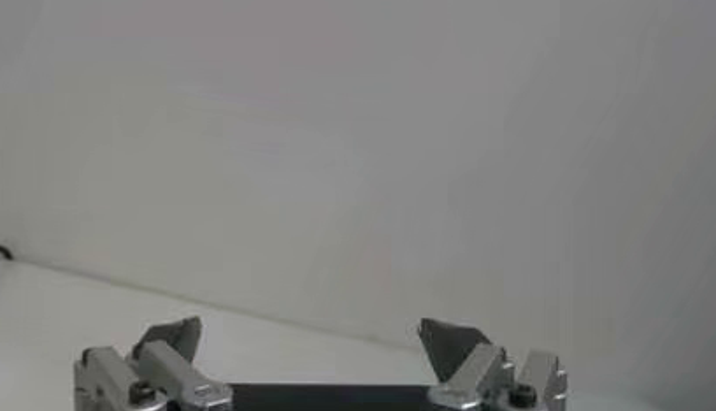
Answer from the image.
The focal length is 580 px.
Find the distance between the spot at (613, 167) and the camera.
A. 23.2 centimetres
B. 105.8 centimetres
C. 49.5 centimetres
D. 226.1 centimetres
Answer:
C.
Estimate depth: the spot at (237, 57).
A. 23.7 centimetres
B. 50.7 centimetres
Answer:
B.
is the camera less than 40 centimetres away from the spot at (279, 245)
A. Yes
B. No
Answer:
B.
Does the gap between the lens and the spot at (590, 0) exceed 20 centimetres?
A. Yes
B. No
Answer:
A.
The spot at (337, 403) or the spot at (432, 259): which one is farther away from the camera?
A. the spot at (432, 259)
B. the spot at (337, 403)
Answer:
A.
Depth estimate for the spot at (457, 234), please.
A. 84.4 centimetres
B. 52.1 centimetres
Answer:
B.
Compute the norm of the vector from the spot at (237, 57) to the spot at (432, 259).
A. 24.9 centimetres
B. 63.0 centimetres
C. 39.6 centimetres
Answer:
A.
